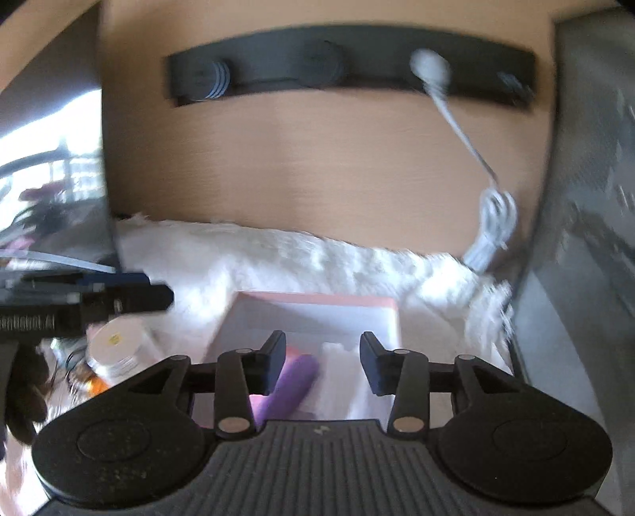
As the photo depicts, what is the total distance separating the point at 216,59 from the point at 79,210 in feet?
0.953

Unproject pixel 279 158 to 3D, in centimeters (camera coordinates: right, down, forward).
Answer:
(-6.2, -14.8, 38.3)

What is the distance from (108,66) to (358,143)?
46.3 cm

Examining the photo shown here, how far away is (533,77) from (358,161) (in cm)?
25.7

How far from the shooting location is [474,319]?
0.362 metres

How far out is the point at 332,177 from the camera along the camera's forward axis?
0.383 metres

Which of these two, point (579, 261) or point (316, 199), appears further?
point (316, 199)

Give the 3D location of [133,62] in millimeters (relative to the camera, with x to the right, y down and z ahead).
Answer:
(-311, -333, 318)

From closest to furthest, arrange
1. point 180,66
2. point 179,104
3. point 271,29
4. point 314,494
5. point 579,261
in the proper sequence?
point 314,494
point 579,261
point 271,29
point 180,66
point 179,104

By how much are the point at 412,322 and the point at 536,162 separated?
278 millimetres

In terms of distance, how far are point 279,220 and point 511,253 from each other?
34.5 cm

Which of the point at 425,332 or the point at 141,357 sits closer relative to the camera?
the point at 141,357

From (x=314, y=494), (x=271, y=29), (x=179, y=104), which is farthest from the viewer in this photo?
(x=179, y=104)

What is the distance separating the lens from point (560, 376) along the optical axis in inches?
8.19

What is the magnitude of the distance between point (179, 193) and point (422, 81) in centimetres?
39.6

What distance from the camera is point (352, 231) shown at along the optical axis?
42.2 centimetres

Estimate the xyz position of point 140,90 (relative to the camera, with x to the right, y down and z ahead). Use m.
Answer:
(-0.297, -0.285, 0.347)

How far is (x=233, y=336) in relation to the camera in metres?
0.344

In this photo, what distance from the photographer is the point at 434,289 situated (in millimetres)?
405

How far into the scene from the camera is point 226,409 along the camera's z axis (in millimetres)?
61

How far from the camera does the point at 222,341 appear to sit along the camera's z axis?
12.35 inches

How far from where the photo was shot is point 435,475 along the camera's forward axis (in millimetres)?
41
